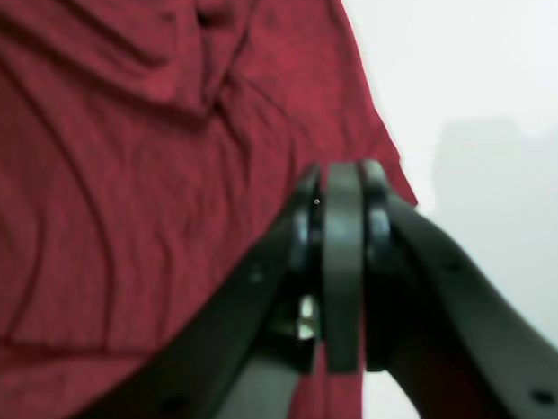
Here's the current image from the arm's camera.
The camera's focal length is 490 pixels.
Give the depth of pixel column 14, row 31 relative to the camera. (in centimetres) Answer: 27.6 cm
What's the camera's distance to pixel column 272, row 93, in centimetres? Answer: 23.3 cm
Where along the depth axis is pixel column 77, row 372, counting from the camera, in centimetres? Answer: 26.8 cm
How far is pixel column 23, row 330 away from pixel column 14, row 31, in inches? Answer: 6.1 in
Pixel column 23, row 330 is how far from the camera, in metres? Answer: 0.279 m
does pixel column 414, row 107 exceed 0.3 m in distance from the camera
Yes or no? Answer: No
